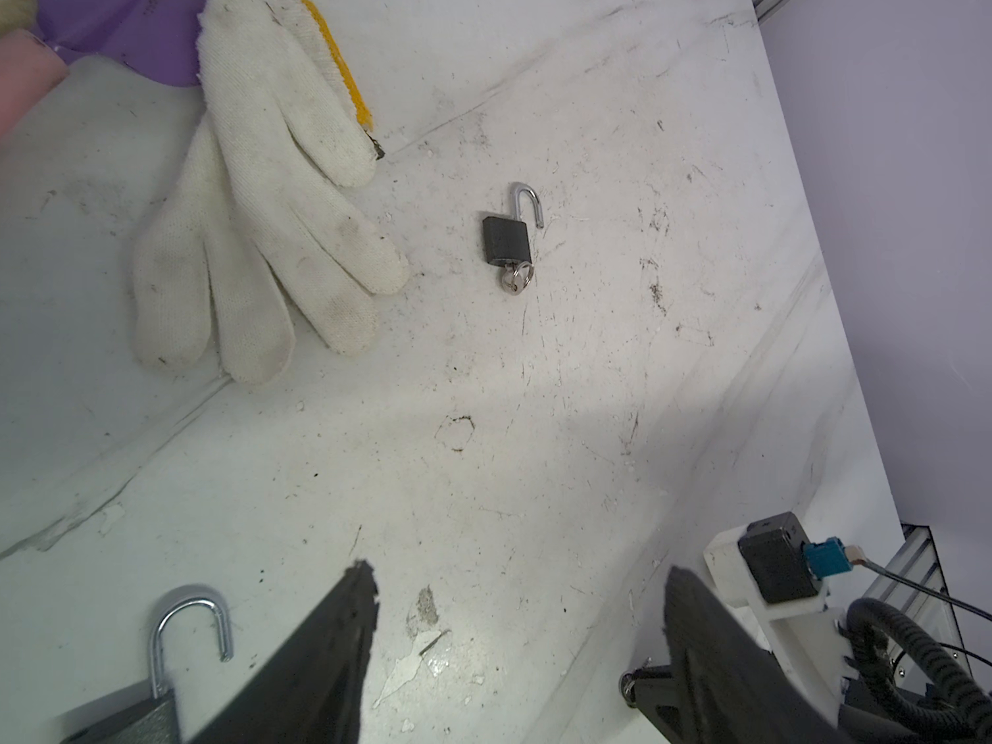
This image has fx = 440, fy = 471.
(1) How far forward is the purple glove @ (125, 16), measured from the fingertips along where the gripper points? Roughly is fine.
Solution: 17 centimeters
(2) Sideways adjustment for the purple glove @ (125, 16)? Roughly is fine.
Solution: 17 centimeters left
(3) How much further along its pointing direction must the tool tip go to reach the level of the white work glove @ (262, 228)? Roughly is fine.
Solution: 15 centimeters
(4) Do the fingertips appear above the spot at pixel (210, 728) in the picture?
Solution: yes
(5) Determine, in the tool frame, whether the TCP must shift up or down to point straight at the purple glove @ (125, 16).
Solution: up
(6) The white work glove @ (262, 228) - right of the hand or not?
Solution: no
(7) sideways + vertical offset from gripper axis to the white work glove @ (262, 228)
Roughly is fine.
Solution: 12 centimeters left, 4 centimeters up
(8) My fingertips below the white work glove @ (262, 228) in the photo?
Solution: yes
